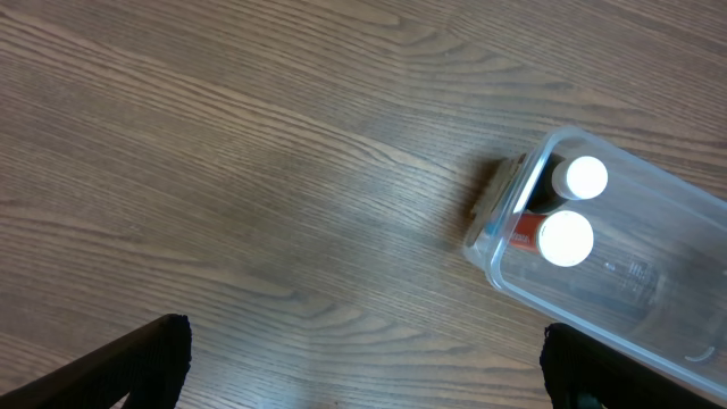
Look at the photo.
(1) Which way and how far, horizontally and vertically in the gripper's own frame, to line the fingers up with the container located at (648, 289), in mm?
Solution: The gripper should go 291 mm right and 170 mm down.
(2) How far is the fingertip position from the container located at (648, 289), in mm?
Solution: I estimate 408 mm.
